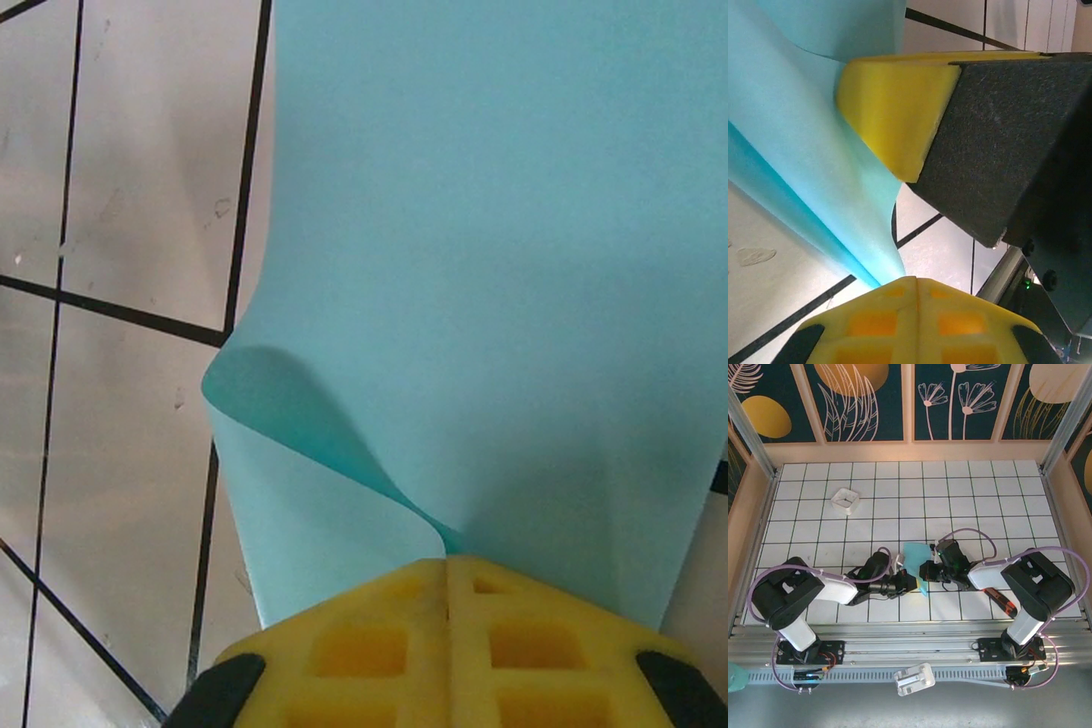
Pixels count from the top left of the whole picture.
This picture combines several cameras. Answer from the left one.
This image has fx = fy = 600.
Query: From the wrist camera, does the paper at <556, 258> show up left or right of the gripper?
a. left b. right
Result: b. right
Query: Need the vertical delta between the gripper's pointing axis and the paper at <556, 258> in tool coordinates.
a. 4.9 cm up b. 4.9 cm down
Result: a. 4.9 cm up
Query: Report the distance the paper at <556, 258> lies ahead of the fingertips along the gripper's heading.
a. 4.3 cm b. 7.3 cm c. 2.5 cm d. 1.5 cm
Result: d. 1.5 cm
